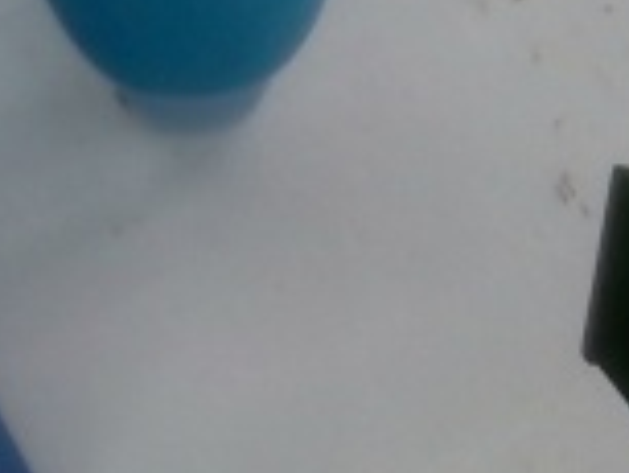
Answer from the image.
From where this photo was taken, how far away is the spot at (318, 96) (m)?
0.288 m
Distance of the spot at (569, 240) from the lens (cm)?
30.3 cm
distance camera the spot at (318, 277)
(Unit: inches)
11.5 in
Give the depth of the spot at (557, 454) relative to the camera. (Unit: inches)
12.1 in
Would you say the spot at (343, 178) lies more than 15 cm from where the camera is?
yes
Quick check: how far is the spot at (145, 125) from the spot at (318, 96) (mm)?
56 mm
